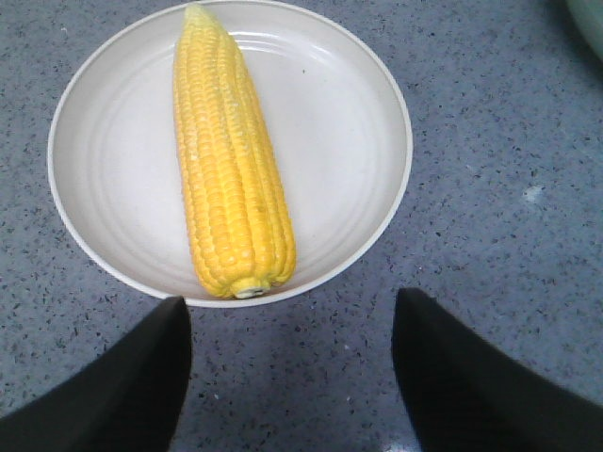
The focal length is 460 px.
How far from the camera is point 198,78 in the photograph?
23.9cm

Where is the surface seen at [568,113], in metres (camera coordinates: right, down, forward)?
(0.174, -0.058, 0.293)

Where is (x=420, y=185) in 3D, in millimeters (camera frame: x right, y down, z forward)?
(76, -11, 271)

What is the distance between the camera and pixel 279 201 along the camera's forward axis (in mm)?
222

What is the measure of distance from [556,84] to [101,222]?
29.2 centimetres

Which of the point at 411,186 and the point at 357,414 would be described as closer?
the point at 357,414

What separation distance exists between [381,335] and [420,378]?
13.8 cm

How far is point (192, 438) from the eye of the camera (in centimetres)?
21.3

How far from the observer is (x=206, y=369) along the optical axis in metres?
0.226

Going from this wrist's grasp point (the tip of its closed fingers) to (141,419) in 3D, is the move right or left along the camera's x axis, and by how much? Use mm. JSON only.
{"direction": "left", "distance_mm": 27}

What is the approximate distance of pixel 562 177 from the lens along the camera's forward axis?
10.79 inches

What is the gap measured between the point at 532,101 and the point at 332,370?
21.1 cm

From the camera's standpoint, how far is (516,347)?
0.769 ft

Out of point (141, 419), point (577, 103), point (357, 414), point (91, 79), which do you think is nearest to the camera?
point (141, 419)

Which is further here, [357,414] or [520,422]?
[357,414]

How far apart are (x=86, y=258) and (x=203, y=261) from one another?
0.082 meters

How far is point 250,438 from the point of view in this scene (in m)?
0.213

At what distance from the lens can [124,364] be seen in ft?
0.273

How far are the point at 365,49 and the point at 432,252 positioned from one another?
4.99 inches

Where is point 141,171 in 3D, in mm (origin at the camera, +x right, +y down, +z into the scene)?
(-85, -19, 264)

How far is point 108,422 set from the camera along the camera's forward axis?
0.069m

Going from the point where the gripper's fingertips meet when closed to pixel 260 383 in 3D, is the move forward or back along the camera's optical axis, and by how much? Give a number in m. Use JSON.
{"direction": "forward", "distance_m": 0.103}

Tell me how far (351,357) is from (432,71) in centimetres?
19.2

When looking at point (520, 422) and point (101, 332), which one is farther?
point (101, 332)

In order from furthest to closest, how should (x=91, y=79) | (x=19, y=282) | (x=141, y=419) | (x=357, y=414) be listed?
(x=91, y=79)
(x=19, y=282)
(x=357, y=414)
(x=141, y=419)

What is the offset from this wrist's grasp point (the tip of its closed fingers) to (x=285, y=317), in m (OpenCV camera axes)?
(-0.004, 0.027, 0.116)

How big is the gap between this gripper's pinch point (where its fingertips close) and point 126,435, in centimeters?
5.2
